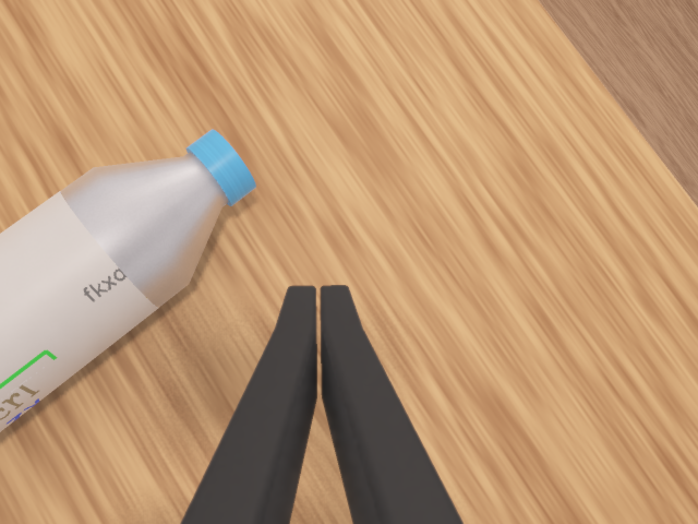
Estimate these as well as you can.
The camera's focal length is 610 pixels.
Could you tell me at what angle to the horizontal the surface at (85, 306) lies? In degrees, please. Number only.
40

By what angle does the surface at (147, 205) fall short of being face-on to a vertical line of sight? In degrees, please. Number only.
30

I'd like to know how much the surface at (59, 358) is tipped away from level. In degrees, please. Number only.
61

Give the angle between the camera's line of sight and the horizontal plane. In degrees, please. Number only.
77

